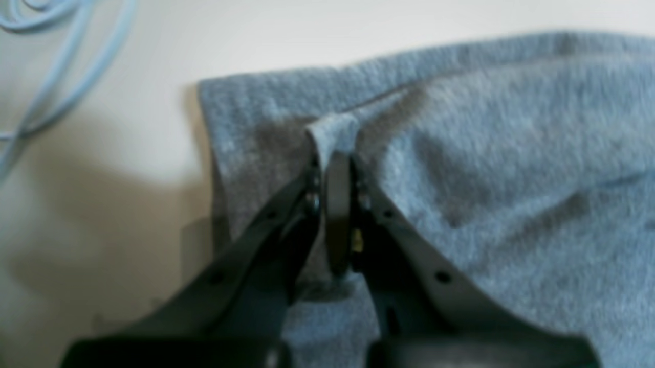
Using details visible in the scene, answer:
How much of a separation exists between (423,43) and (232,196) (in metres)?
0.115

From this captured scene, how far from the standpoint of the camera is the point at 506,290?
136 mm

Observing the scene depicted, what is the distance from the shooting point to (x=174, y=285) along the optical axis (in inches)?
5.67

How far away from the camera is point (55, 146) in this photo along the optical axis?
147 mm

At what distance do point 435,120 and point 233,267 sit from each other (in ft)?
0.325

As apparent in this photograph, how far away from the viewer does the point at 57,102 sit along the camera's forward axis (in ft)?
0.477

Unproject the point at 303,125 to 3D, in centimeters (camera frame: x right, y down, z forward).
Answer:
(-1.4, -2.9, 13.0)

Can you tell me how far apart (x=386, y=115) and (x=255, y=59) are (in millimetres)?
70

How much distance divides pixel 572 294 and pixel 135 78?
245 millimetres

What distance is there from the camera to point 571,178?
12.7 centimetres

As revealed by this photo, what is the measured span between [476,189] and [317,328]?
10.2 centimetres

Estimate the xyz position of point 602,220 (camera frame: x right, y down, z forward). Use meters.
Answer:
(0.127, 0.016, 0.129)

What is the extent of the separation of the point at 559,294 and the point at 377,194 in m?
0.118

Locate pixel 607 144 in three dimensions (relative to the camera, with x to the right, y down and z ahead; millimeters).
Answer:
(124, -19, 124)

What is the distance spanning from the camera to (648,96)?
12.4 cm

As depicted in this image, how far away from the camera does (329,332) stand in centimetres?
14.0

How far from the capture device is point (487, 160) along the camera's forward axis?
0.125 metres

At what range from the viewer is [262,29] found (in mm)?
135
